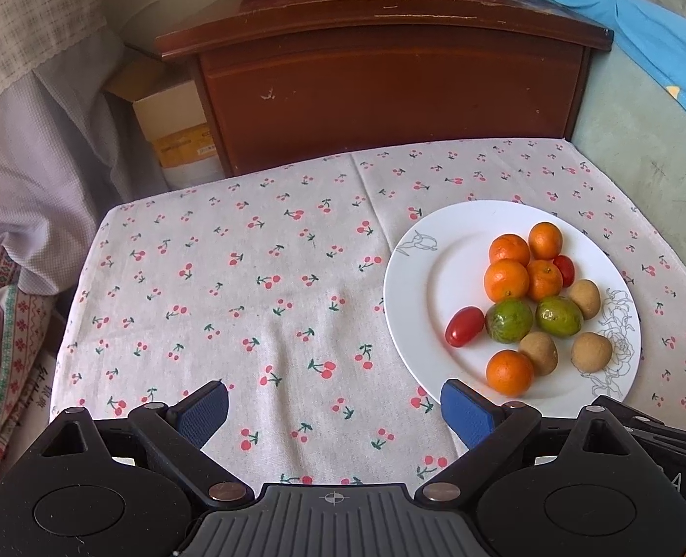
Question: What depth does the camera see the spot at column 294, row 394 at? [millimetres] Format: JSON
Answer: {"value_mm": 220}

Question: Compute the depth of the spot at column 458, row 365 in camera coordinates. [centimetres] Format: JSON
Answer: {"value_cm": 21.4}

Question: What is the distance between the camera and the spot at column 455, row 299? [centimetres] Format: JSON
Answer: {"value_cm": 24.9}

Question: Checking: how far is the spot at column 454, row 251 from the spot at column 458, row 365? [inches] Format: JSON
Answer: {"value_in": 3.8}

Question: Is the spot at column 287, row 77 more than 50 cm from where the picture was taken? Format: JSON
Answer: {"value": false}

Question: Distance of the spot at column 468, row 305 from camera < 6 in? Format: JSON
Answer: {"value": false}

